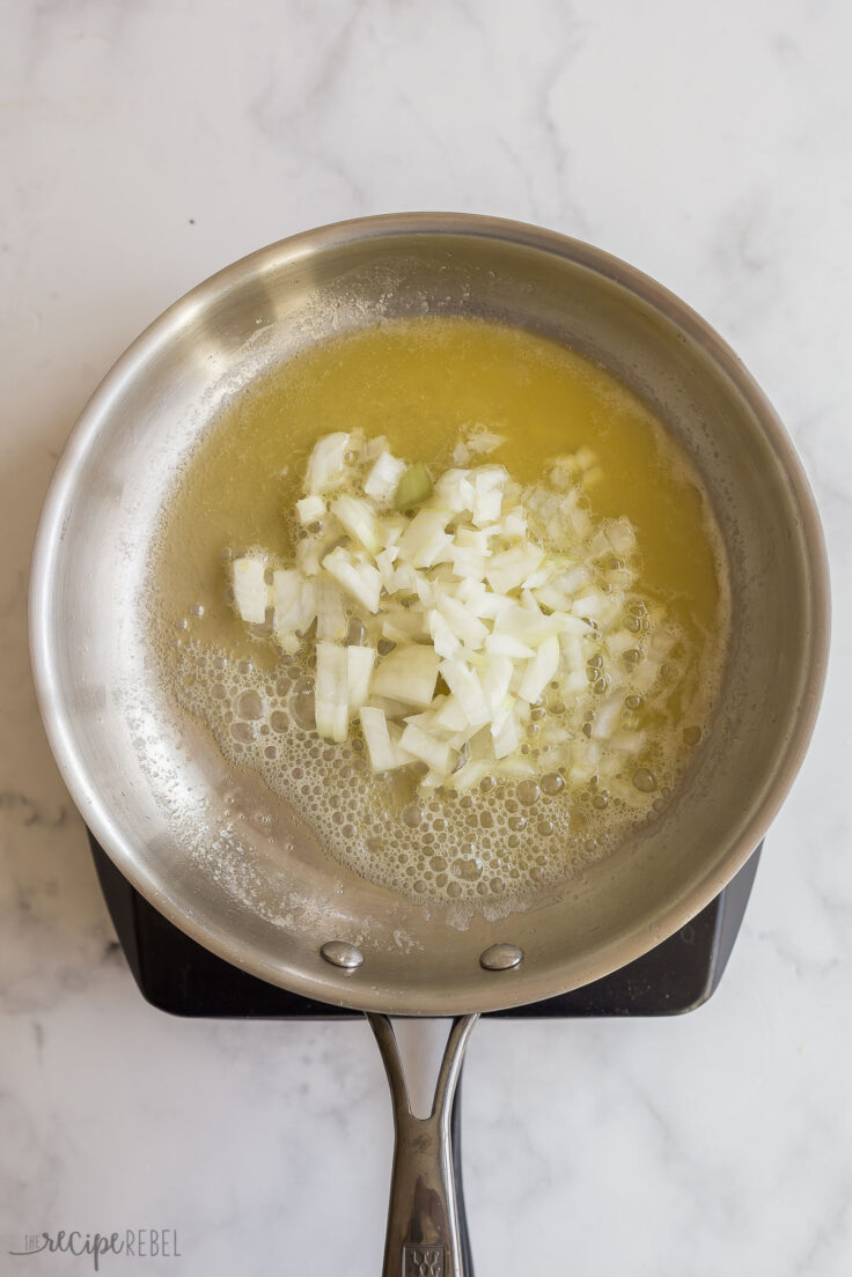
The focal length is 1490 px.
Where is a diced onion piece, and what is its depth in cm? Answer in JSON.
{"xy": [331, 692], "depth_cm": 55.1}
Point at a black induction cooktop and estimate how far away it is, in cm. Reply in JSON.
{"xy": [258, 998], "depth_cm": 54.2}
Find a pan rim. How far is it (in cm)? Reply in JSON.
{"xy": [49, 576], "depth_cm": 51.5}
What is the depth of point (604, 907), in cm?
53.7
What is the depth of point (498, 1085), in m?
0.565
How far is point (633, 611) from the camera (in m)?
0.559
